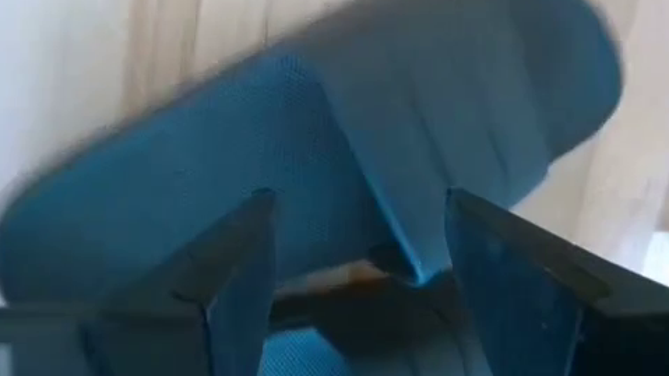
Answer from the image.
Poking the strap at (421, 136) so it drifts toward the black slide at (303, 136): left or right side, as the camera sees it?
Right

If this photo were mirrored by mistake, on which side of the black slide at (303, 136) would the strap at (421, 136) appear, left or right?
Left

